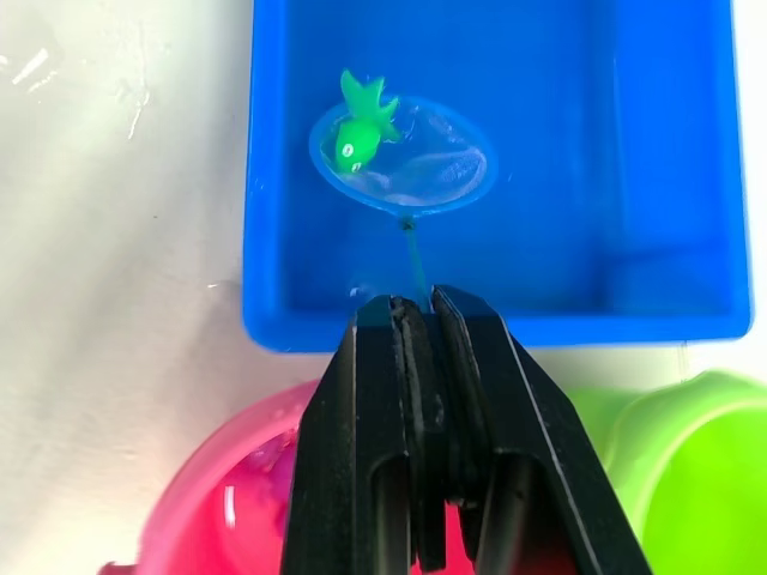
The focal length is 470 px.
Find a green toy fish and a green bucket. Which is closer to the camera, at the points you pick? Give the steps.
Green toy fish: pixel (361, 134), depth ≈ 18.2 cm
Green bucket: pixel (662, 443), depth ≈ 14.2 cm
Depths: 14.2 < 18.2
Closer to the camera: green bucket
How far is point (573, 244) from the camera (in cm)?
22.6
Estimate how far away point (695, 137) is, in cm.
19.5
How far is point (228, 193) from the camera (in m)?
0.198
